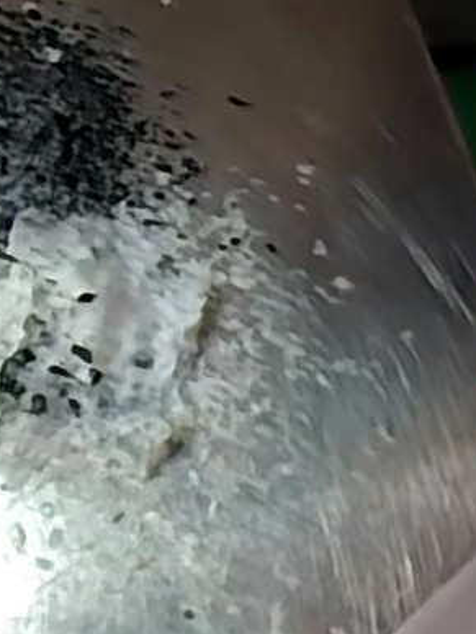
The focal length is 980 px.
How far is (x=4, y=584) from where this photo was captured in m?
0.206

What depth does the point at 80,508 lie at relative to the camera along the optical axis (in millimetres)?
215

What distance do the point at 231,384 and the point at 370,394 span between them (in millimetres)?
32

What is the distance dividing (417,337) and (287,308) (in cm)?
3.2

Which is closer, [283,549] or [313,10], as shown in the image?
[283,549]

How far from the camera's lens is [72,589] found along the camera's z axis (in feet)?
0.682

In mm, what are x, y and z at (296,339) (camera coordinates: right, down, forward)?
(14, 5, 235)

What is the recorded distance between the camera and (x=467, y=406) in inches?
9.11

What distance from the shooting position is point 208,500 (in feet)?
0.716

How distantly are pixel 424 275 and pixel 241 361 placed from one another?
52 mm

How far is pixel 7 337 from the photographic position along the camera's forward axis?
0.225 m

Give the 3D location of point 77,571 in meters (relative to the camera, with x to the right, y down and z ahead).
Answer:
(-0.034, 0.054, 0.210)

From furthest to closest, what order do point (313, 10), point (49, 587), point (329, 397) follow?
point (313, 10) > point (329, 397) > point (49, 587)

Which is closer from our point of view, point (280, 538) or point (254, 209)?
point (280, 538)

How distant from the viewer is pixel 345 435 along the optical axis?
0.227 metres

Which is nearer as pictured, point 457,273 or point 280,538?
point 280,538

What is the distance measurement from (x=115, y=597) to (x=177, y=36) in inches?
5.85

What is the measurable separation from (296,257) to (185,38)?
2.84 inches

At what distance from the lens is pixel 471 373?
23.5cm

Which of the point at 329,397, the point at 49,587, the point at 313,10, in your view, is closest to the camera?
the point at 49,587

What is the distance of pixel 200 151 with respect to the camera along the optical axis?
0.828ft

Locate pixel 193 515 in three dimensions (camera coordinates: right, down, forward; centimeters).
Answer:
(-1.0, 4.3, 21.7)

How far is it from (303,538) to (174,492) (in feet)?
0.098
